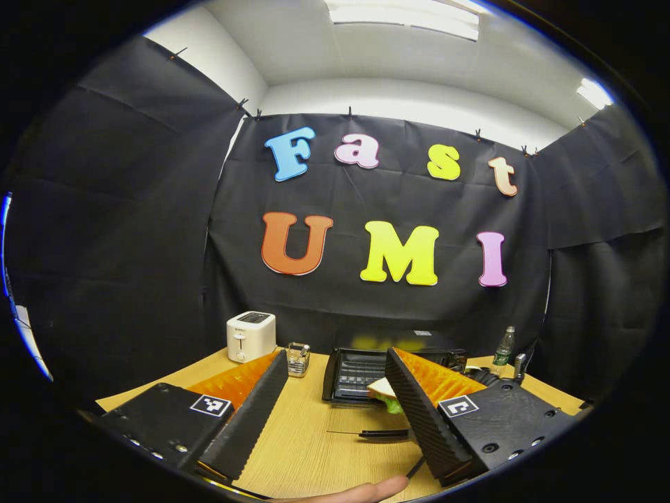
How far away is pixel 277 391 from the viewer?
0.109 meters

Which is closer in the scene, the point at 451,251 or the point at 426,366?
the point at 426,366

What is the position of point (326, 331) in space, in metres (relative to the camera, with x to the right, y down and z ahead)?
(-0.037, 0.366, 0.850)

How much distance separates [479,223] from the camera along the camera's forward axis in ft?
2.936

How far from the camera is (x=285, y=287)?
896 mm

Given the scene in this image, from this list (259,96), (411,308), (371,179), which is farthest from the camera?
(259,96)

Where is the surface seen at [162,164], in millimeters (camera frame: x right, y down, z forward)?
(-663, -383, 602)

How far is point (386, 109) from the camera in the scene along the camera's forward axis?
109.9 cm

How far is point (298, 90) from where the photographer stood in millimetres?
1197

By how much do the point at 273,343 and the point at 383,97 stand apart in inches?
65.99

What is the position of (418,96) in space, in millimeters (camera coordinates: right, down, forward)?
(567, -1233, 1116)

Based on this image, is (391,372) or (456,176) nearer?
(391,372)

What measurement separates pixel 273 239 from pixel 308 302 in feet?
1.109

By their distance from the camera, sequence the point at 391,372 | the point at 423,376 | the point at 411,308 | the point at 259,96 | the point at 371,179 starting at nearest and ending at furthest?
the point at 423,376, the point at 391,372, the point at 411,308, the point at 371,179, the point at 259,96

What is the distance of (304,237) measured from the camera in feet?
3.109

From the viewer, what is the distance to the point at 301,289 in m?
0.891

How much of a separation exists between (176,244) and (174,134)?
1.711 feet

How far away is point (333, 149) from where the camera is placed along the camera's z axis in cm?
102.8

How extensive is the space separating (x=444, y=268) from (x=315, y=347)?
664mm

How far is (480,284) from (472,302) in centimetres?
10.0

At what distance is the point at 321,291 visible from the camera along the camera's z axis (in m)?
0.887

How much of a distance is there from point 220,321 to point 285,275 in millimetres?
407
